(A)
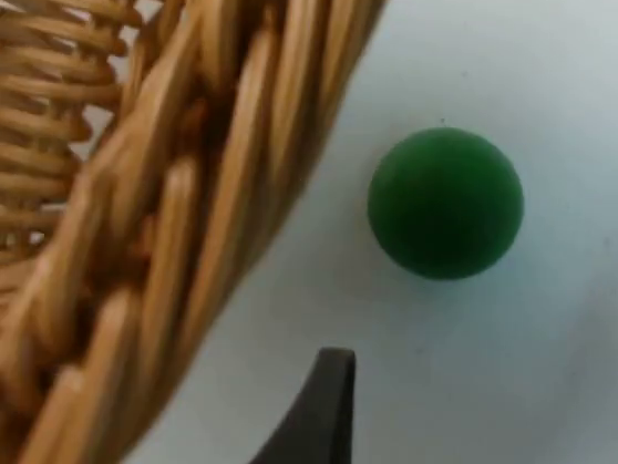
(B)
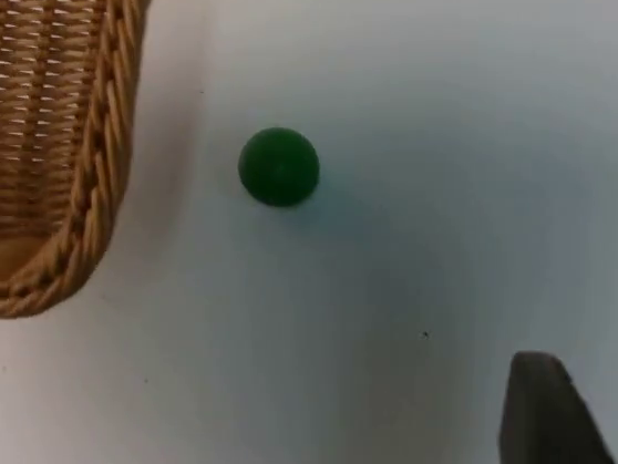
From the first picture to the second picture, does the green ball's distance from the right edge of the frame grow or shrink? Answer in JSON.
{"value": "grow"}

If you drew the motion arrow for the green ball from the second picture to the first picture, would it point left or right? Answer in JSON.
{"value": "right"}

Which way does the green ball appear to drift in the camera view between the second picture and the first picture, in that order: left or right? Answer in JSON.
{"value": "right"}

